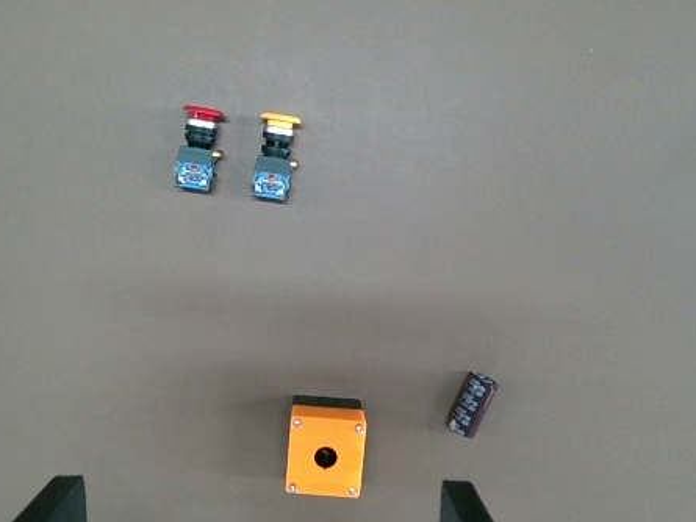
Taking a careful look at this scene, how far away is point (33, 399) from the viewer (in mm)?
612

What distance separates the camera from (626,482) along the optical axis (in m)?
0.663

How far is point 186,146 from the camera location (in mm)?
567

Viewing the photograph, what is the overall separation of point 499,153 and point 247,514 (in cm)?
46.1

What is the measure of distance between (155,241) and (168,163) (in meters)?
0.079

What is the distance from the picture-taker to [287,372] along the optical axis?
0.625 m

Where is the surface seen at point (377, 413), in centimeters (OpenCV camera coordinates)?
(3.1, 16.1, 63.6)

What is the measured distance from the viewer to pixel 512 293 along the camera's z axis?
629 millimetres

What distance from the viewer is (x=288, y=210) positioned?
0.604m

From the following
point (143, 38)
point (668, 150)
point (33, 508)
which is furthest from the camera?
point (668, 150)

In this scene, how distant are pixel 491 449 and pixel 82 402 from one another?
17.19 inches

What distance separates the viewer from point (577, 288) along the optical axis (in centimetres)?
63.2

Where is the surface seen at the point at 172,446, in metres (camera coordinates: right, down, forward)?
(-0.186, 0.197, 0.627)

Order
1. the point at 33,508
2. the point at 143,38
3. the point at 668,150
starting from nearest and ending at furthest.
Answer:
the point at 33,508, the point at 143,38, the point at 668,150

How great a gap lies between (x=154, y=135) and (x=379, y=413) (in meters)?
0.365

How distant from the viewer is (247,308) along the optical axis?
614 millimetres

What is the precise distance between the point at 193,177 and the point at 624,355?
0.476 m

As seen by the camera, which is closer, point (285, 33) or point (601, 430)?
point (285, 33)

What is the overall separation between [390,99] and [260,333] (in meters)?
0.267

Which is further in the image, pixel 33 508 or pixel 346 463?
pixel 346 463

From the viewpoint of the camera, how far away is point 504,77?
1.972 ft

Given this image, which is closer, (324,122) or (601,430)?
(324,122)

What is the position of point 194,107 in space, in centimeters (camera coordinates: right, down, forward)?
(-14.5, -14.6, 56.7)
